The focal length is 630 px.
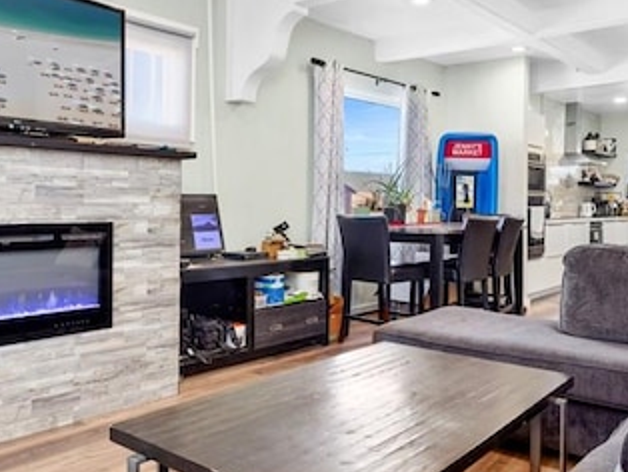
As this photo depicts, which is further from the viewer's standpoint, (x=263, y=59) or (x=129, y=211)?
(x=263, y=59)

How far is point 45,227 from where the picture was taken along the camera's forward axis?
2.89 metres

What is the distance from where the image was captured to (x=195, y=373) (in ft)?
12.5

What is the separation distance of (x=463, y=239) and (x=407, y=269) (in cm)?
51

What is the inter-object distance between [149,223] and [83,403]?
0.96 m

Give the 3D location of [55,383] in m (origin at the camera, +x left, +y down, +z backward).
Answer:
(1.22, 0.68, -2.93)

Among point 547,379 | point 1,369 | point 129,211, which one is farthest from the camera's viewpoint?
point 129,211

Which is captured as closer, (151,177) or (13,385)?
(13,385)

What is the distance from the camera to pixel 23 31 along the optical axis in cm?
294

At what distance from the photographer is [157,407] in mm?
3297

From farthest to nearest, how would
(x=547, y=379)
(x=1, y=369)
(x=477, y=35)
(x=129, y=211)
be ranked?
1. (x=477, y=35)
2. (x=129, y=211)
3. (x=1, y=369)
4. (x=547, y=379)

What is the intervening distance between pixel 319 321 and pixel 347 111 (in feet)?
7.06

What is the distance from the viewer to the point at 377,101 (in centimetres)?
599

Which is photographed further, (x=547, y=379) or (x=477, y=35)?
(x=477, y=35)

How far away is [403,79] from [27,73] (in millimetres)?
4087

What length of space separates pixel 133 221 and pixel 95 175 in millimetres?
323

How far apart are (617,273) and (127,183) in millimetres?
2428

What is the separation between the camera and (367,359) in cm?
244

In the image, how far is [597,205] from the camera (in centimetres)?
936

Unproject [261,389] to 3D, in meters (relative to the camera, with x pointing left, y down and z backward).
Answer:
(0.17, 0.48, -2.02)

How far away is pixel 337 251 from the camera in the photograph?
17.5 feet

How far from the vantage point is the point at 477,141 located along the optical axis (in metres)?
6.46

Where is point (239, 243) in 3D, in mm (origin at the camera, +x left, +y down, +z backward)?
(558, 45, -4620)
